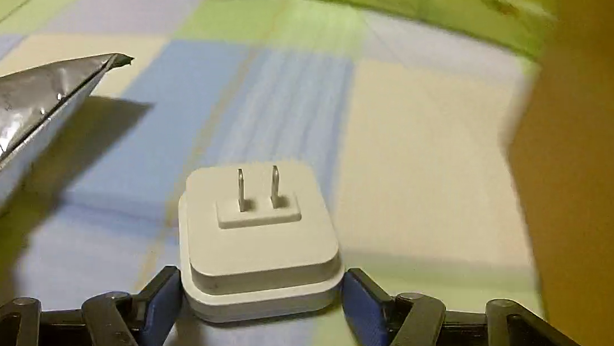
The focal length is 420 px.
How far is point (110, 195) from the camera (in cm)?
20.0
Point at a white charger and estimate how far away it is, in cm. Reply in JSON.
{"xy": [258, 242], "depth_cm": 13.5}
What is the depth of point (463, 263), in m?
0.174
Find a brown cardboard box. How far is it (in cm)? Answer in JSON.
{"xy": [610, 148], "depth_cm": 11.5}
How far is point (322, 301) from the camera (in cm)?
14.6
